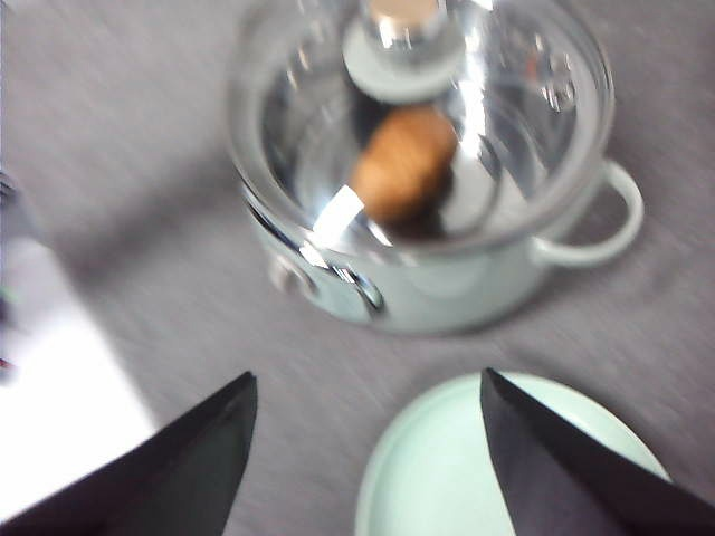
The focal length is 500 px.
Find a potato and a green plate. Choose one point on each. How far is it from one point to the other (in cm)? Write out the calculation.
Potato: pixel (398, 178), depth ≈ 34.6 cm
Green plate: pixel (430, 485), depth ≈ 34.5 cm
Offset across the image ≈ 21.1 cm
Depth offset = 34.6 − 34.5 = 0.1 cm
Straight-line distance = √(offset across the image² + depth offset²) = √(21.1² + 0.1²) = 21.1 cm
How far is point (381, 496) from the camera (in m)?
0.335
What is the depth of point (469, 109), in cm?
42.0
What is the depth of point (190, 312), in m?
0.430
